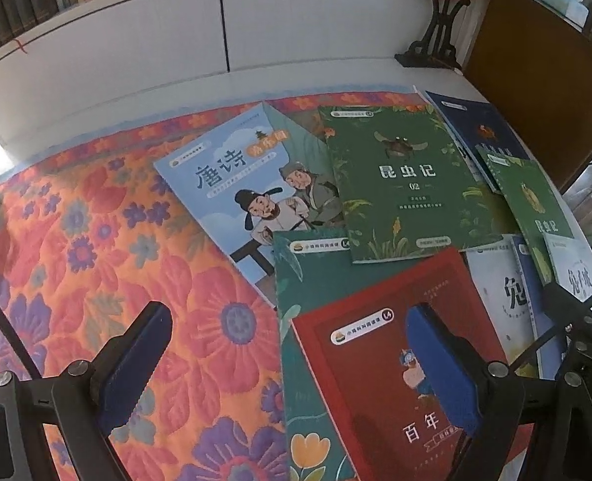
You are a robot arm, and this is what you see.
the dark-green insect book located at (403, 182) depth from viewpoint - 30.1 cm
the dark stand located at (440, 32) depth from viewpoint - 43.5 cm
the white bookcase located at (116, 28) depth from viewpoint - 31.0 cm
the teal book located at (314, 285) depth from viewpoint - 25.4 cm
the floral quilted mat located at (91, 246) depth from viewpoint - 26.5 cm
